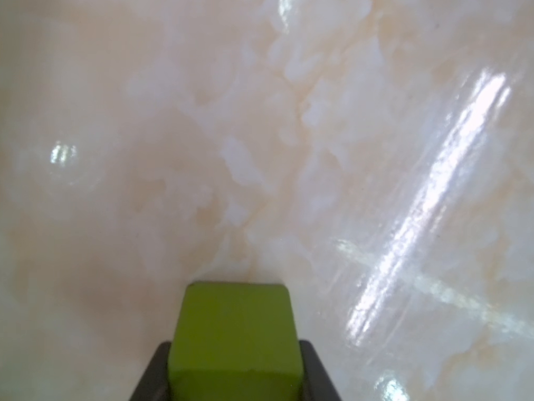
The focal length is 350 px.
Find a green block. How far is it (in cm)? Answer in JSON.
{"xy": [234, 354], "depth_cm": 8.0}
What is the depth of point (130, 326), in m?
0.110
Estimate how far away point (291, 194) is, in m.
0.097
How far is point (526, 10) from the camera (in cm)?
8.3
